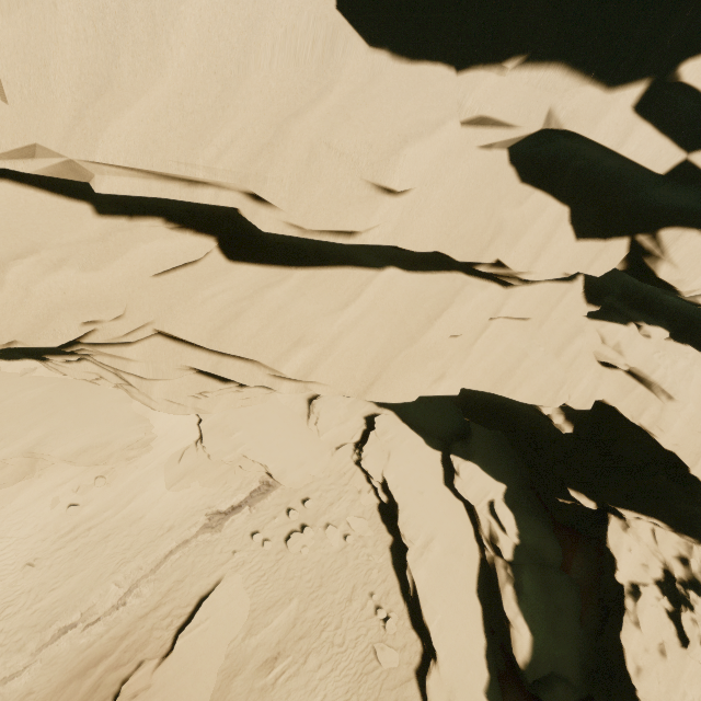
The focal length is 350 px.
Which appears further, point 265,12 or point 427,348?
point 427,348

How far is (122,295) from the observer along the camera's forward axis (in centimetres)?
628

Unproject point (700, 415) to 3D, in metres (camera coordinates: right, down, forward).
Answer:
(10.19, 1.90, 10.21)

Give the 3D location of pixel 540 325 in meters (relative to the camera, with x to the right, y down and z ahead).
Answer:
(5.07, -0.66, 9.35)

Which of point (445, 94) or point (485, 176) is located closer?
point (445, 94)

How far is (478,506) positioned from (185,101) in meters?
18.7

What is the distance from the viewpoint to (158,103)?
16.5ft

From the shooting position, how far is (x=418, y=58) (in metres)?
5.80

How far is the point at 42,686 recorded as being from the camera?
12.9 meters

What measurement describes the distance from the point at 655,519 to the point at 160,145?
62.7 feet

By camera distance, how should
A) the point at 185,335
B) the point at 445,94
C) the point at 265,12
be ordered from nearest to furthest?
the point at 265,12 < the point at 445,94 < the point at 185,335

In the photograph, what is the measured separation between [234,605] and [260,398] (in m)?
9.35

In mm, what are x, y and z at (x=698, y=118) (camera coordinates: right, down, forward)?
(6317, -4208, 6367)

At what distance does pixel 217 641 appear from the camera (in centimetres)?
1373

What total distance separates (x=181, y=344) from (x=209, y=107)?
180 inches

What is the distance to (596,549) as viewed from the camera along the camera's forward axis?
15.6m

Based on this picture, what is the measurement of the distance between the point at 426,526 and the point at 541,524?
5.45 meters

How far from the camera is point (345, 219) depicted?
581 centimetres

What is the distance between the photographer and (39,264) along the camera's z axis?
5586 mm

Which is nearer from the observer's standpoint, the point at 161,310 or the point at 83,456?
the point at 161,310

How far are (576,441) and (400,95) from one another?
44.3 feet

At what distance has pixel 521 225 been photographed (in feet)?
25.5

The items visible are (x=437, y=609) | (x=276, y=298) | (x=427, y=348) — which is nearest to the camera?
(x=276, y=298)
